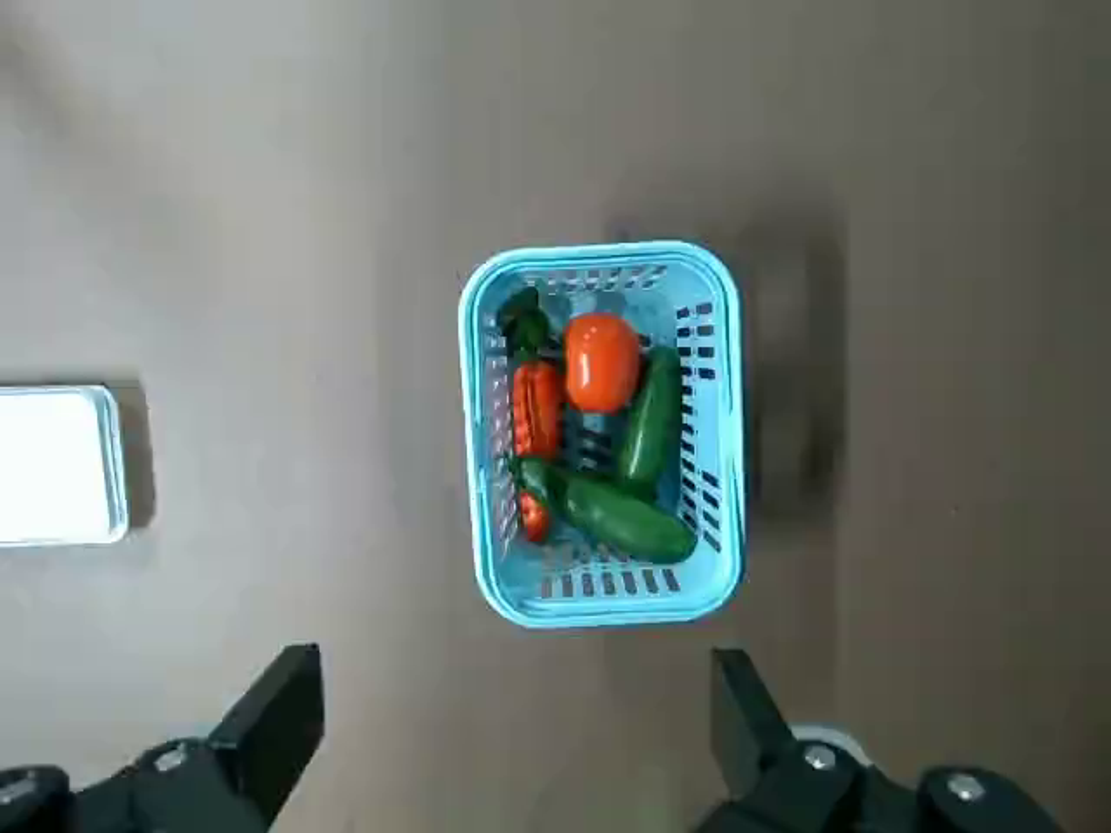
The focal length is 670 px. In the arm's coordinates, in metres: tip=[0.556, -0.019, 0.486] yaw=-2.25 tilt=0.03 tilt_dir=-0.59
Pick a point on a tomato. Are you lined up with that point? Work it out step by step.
Tomato: pixel (603, 360)
Where the gripper would land: (551, 439)
Offset right in the image ≈ 0.043 m
Offset up in the image ≈ 0.069 m
Image right, in the arm's axes = (cos(yaw), sin(yaw)) = (cos(-2.25), sin(-2.25)) = (-0.628, -0.778)
Image up, in the arm's axes = (-sin(yaw), cos(yaw)) = (0.778, -0.628)
Move = offset right × image right + offset up × image up = 0.043 × (-0.628, -0.778) + 0.069 × (0.778, -0.628) = (0.027, -0.077) m
Goal = tip + move = (0.556, -0.019) + (0.027, -0.077) = (0.583, -0.096) m
Distance to move = √(0.027² + (-0.077)²) = 0.082 m
Lined up (within 0.02 m)? 0.082 ≥ 0.02, so no
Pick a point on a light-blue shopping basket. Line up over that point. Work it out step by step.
Light-blue shopping basket: pixel (490, 582)
Where the gripper would land: (551, 439)
Offset right in the image ≈ -0.043 m
Offset up in the image ≈ -0.090 m
Image right, in the arm's axes = (cos(yaw), sin(yaw)) = (cos(-2.25), sin(-2.25)) = (-0.628, -0.778)
Image up, in the arm's axes = (-sin(yaw), cos(yaw)) = (0.778, -0.628)
Move = offset right × image right + offset up × image up = -0.043 × (-0.628, -0.778) + (-0.090) × (0.778, -0.628) = (-0.043, 0.090) m
Goal = tip + move = (0.556, -0.019) + (-0.043, 0.090) = (0.513, 0.071) m
Distance to move = √((-0.043)² + 0.090²) = 0.100 m
Lined up before moving (within 0.02 m)? 0.100 ≥ 0.02, so no
